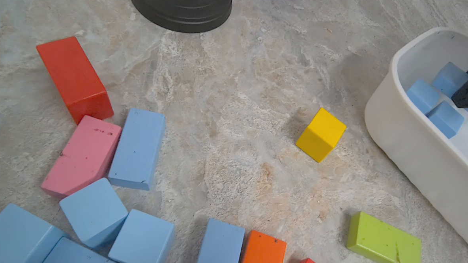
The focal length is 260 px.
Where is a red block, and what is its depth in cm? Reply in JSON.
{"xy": [74, 77], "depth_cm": 19.4}
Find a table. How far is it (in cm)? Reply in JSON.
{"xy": [256, 38], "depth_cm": 29.7}
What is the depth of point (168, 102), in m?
0.236
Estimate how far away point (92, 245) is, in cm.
16.4
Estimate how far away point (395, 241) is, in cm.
21.8
